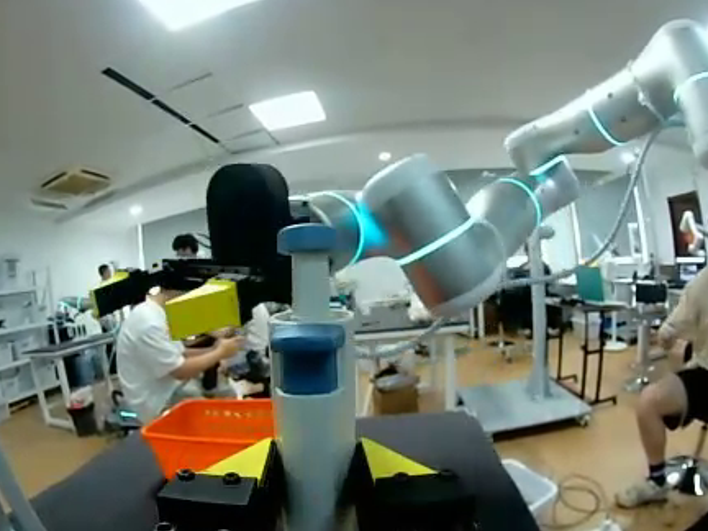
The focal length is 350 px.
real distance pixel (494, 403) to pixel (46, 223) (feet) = 20
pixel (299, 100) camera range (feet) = 9
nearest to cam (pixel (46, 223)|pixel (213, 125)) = pixel (213, 125)
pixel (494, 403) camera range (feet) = 7
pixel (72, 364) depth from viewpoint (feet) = 12
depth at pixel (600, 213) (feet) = 16
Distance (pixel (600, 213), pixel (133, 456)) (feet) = 22
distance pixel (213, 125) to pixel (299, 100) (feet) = 3
